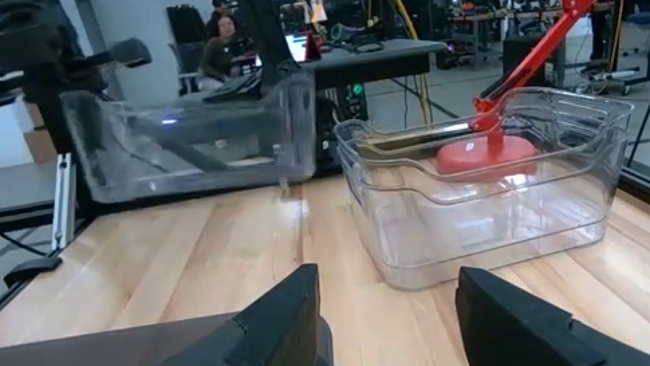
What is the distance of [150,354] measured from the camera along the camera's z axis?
0.180 m

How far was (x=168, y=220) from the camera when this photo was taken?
64.5 centimetres

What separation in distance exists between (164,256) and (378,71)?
26.40 inches

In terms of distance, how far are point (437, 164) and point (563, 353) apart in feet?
2.033

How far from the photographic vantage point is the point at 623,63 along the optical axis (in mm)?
3960

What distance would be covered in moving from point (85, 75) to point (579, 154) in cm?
50.8

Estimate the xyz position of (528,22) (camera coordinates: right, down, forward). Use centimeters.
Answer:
(199.6, -157.3, 419.2)

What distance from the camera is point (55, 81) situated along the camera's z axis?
48.7 centimetres

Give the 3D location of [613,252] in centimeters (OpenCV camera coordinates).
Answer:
(26.9, 6.5, 38.5)

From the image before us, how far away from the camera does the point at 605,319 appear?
0.310 metres

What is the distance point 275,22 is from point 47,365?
1.812 ft

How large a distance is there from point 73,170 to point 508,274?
2.037 ft

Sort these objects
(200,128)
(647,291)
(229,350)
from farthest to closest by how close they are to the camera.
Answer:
(200,128) → (647,291) → (229,350)

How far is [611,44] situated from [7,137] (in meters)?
5.356

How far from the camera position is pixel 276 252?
498mm

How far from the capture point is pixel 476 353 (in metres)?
0.089

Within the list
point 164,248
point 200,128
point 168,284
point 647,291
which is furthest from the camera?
point 200,128

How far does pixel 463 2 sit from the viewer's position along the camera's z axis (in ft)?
14.973

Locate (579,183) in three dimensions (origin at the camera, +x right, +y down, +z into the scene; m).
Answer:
(0.225, 0.000, 0.369)

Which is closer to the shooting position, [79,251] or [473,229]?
[473,229]

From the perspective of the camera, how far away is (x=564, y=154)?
0.355 meters

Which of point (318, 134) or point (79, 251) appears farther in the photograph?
point (318, 134)

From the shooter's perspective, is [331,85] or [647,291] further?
[331,85]
